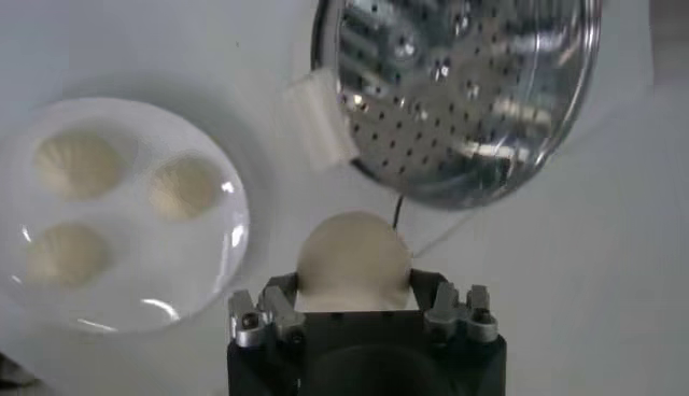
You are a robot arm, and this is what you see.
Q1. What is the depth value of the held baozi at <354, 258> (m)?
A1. about 0.223 m

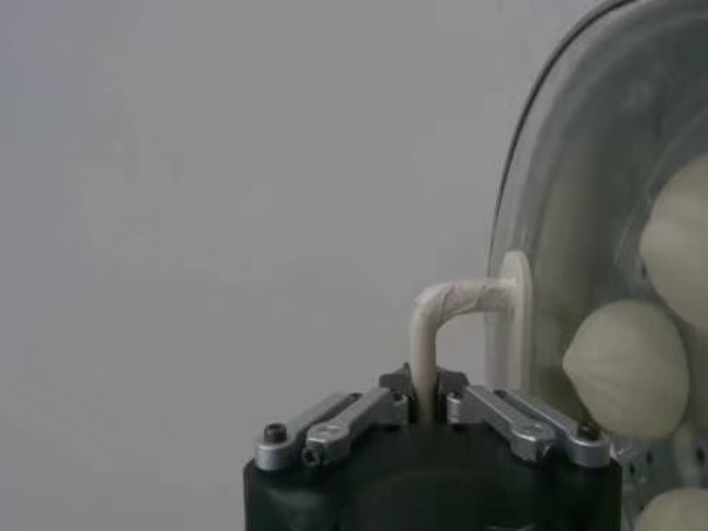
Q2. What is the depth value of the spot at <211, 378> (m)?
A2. about 0.498 m

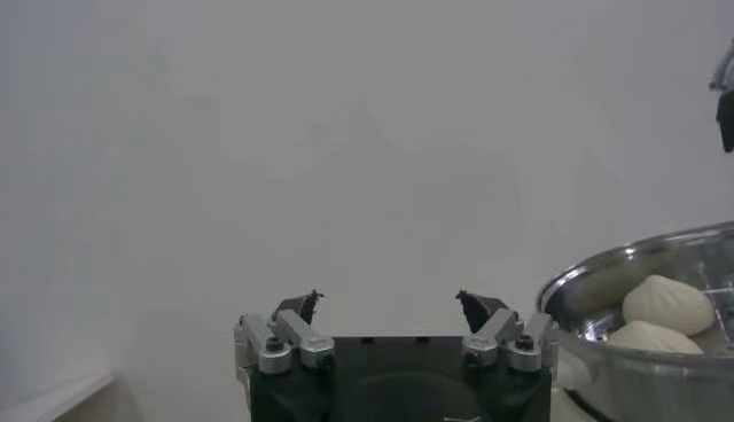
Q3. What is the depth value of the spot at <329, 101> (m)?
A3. about 0.621 m

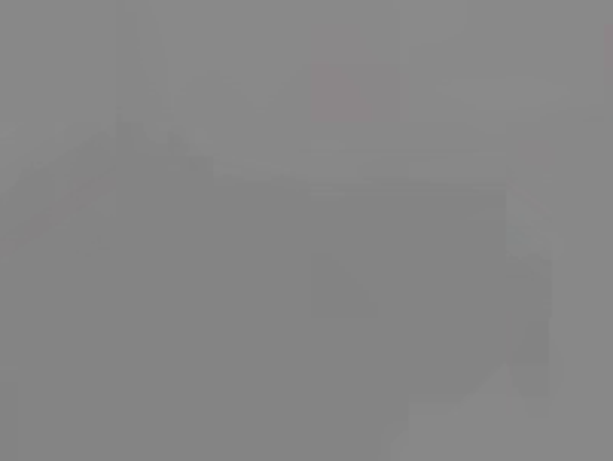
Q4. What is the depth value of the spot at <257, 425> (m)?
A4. about 0.646 m

